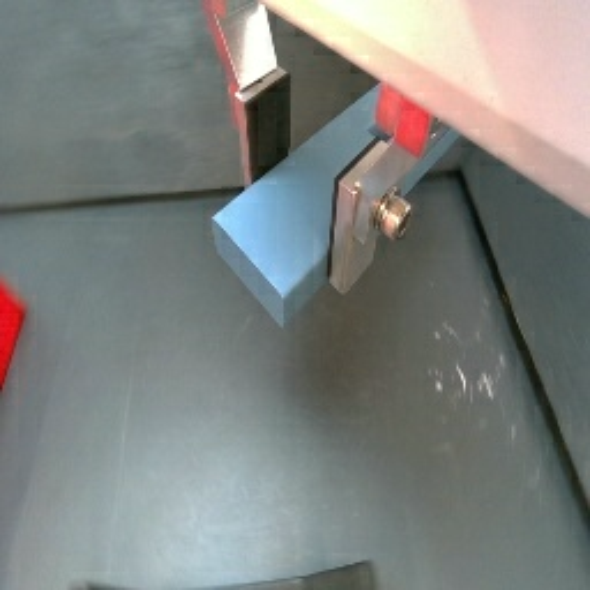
What's the distance from my viewpoint to the surface at x=252, y=549? Use a full sentence.
=> The camera sees the surface at x=252, y=549 at a depth of 18.6 cm.
Q: distance between the surface at x=469, y=457 and the surface at x=79, y=236? Use a full sentence.
=> The surface at x=469, y=457 and the surface at x=79, y=236 are 29.6 cm apart.
The surface at x=469, y=457 or the surface at x=79, y=236, farther from camera? Use a full sentence.
=> Of the pair the surface at x=469, y=457 and the surface at x=79, y=236, the one farther out is the surface at x=79, y=236.
Need depth of the surface at x=551, y=316 from the camera. Use a full sentence.
=> Along the camera's viewing axis, the surface at x=551, y=316 is 21.4 cm out.
Along the optical axis, what's the offset from the surface at x=74, y=572 to the surface at x=95, y=344? Use a full sentence.
=> The range offset of the surface at x=95, y=344 beyond the surface at x=74, y=572 is 5.6 cm.
